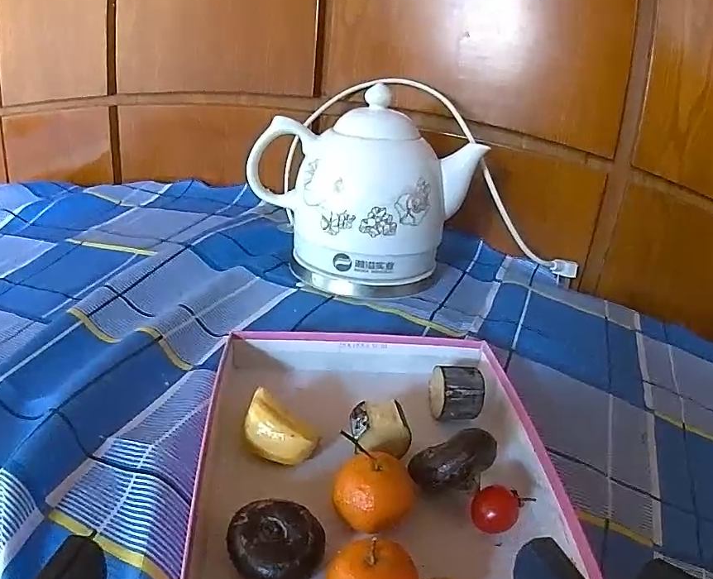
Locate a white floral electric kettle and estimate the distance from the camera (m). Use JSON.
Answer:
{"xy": [366, 197], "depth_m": 0.450}

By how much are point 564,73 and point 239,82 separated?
433 millimetres

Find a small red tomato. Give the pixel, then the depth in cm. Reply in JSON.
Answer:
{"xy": [495, 510], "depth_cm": 23.5}

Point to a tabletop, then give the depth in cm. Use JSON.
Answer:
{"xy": [22, 313], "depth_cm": 41.4}

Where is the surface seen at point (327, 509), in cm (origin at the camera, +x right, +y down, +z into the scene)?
(-1.4, 11.4, 24.9)

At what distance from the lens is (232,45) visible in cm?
66.1

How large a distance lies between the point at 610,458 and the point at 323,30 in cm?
58.7

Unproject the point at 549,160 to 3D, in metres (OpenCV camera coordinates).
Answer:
(0.231, -0.162, 0.571)

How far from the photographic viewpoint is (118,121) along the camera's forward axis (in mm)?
779

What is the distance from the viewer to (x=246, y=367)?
1.153 ft

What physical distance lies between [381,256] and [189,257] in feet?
0.636

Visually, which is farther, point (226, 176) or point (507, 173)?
point (226, 176)

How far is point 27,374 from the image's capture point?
31.4cm

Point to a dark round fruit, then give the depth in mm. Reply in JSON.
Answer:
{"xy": [275, 544], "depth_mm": 199}

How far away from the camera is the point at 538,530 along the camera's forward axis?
247 millimetres

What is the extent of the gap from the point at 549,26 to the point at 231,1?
422mm

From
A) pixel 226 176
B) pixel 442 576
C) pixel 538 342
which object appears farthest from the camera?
pixel 226 176

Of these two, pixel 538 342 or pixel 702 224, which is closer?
pixel 538 342

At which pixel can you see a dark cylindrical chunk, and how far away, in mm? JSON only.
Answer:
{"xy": [456, 394], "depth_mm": 309}

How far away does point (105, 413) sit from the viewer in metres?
0.287

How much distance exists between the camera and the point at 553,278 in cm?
60.0

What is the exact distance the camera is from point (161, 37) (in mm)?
689

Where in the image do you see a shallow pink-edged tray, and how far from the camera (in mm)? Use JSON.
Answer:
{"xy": [194, 562], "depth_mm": 190}
